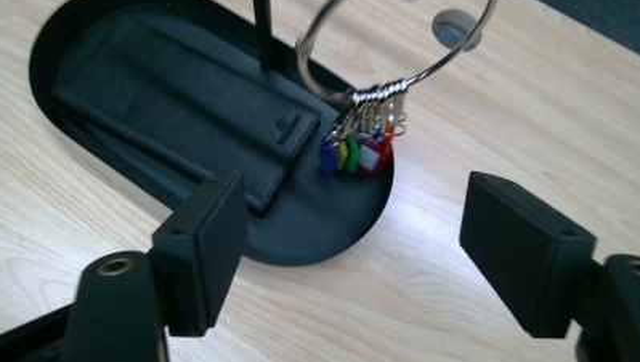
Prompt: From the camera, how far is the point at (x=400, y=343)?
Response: Somewhere near 25.0 cm.

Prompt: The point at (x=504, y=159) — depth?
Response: It's 29.7 cm away.

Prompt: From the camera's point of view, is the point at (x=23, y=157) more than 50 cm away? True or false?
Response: false

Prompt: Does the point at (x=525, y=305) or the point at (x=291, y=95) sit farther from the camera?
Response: The point at (x=291, y=95) is the farther one.

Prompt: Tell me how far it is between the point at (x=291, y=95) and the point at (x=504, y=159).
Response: Straight line: 19.2 cm.

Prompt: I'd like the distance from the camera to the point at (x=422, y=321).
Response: Roughly 25.6 cm.

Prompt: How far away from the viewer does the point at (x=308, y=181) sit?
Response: The depth is 27.8 cm.

